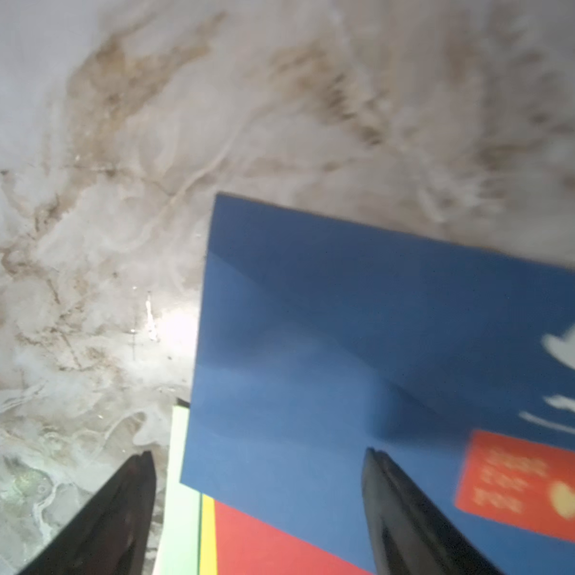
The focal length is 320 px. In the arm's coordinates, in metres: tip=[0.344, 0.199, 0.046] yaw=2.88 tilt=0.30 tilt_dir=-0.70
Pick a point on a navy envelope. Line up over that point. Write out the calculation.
Navy envelope: at (392, 342)
Going straight down, the gripper lands at: (277, 419)
Gap right in the image: about 0.034 m
Gap up in the image: about 0.033 m
Image right, in the arm's axes = (cos(yaw), sin(yaw)) = (cos(2.88), sin(2.88)) = (-0.966, 0.259)
Image up, in the arm's axes = (-sin(yaw), cos(yaw)) = (-0.259, -0.966)
Move = gap right * image right + gap up * image up = 0.034 * (-0.966, 0.259) + 0.033 * (-0.259, -0.966) = (-0.041, -0.023) m
New position = tip + move = (0.344, 0.199) + (-0.041, -0.023) = (0.303, 0.176) m
Length of the move = sqrt((-0.041)^2 + (-0.023)^2) = 0.047 m
Lined up already (within 0.02 m)? 0.047 >= 0.02, so no
